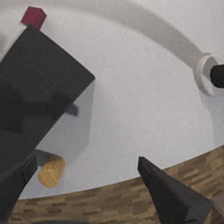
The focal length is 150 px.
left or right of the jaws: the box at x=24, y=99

Pretty sure it's left.

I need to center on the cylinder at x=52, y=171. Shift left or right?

Looks like left.

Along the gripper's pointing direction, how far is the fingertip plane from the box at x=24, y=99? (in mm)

71mm or so.

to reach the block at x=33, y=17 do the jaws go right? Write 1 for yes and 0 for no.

0

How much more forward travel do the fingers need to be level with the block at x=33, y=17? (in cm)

9.9cm ahead.

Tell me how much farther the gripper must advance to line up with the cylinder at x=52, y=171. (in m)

Still 0.075m.

